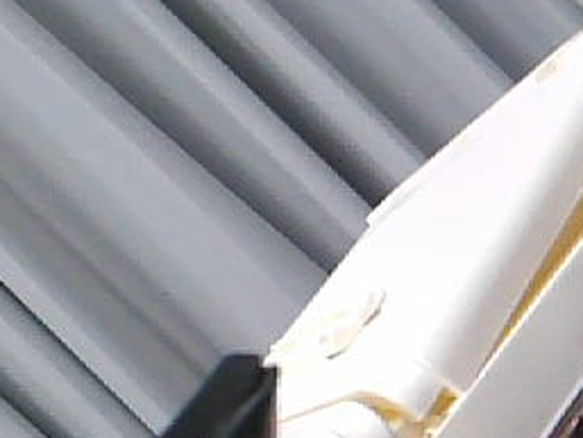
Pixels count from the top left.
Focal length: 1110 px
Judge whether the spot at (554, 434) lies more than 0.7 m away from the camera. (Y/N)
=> N
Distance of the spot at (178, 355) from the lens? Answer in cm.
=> 85.9
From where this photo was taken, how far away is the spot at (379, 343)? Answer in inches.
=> 14.2
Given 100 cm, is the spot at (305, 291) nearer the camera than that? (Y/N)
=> Y
